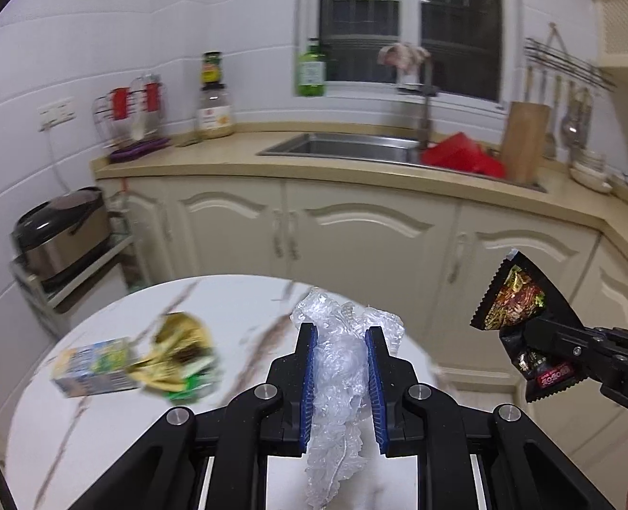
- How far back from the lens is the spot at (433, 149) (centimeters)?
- 87.8 cm, roughly.
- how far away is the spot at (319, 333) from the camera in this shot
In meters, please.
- Around 0.121 m.
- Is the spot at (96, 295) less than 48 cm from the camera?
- No.
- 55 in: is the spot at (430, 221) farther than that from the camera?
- No.
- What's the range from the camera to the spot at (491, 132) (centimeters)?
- It's 100.8 cm away.
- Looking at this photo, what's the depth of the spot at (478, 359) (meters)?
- About 0.842 m.
